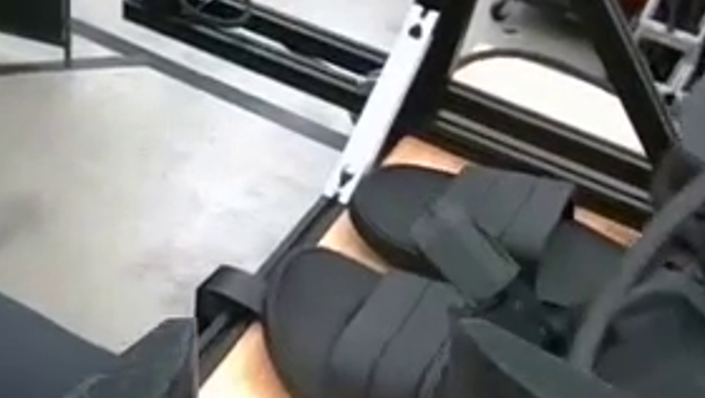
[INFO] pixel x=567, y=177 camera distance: 63.0 cm
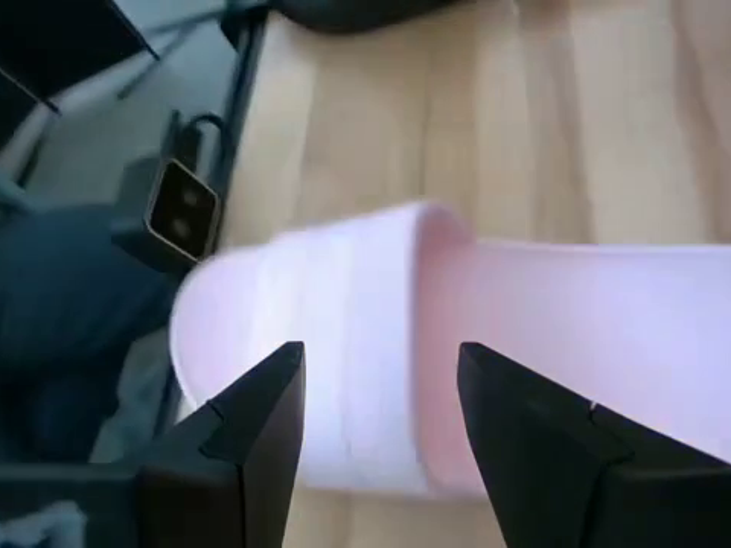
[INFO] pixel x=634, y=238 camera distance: 20.5 cm
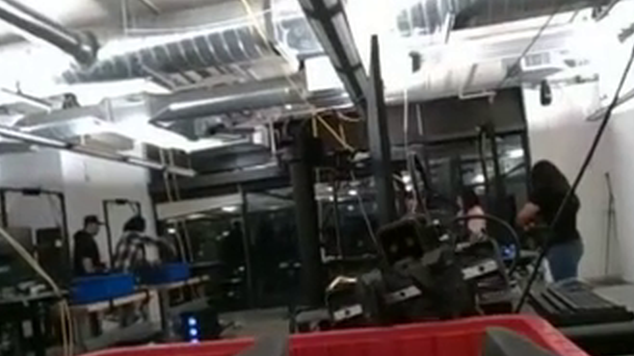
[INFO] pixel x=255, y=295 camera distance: 551.0 cm
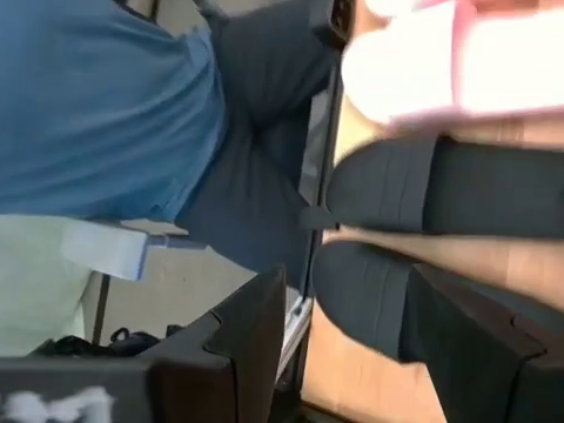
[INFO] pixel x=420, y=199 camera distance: 30.8 cm
